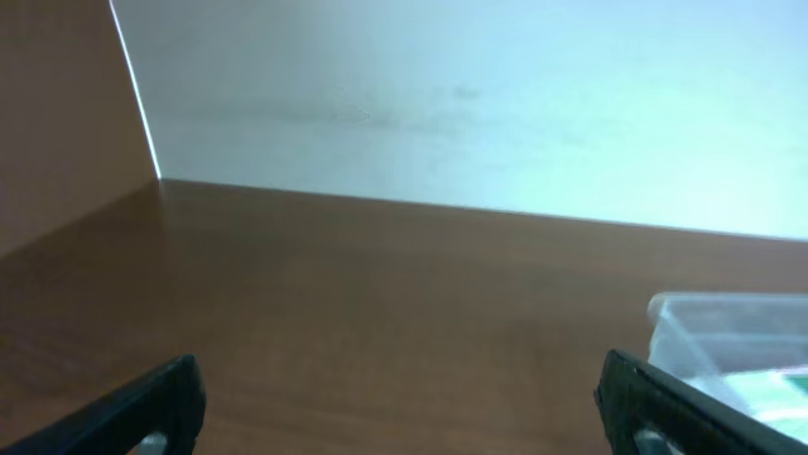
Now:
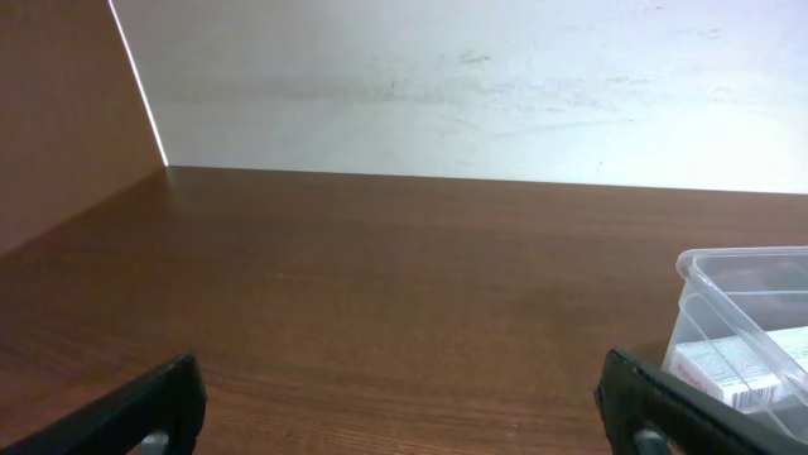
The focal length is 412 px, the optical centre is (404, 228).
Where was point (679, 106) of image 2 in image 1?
[658, 150]
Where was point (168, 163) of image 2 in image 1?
[161, 176]
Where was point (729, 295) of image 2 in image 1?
[696, 337]
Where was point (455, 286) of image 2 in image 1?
[440, 314]
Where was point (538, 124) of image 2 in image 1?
[525, 159]
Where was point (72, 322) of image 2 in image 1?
[56, 335]
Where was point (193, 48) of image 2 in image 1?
[195, 66]
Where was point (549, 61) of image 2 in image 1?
[538, 101]
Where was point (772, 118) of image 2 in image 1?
[741, 166]
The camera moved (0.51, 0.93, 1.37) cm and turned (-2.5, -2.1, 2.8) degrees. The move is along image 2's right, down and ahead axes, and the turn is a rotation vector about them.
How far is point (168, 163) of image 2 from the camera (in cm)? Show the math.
Same point in image 1: (161, 176)
Lens distortion: small
With the camera's turn undone = (161, 176) rotated by (2.5, 2.1, -2.8) degrees = (177, 170)
Shift in x = 177 - 168 = 9 px, too small to triangulate
Depth by eye ≈ 70.2 cm
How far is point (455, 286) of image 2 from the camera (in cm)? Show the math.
Same point in image 1: (440, 314)
Lens distortion: small
With the camera's turn undone = (440, 314) rotated by (2.5, 2.1, -2.8) degrees = (459, 293)
Shift in y = 293 - 286 = 7 px, too small to triangulate
Depth by eye ≈ 39.5 cm
